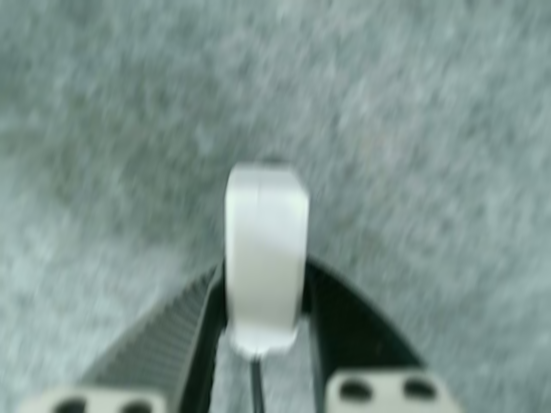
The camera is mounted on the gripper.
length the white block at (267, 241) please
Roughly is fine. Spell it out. six centimetres
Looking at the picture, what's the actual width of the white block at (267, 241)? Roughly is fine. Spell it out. two centimetres
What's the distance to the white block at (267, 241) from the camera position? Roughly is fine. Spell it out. ten centimetres
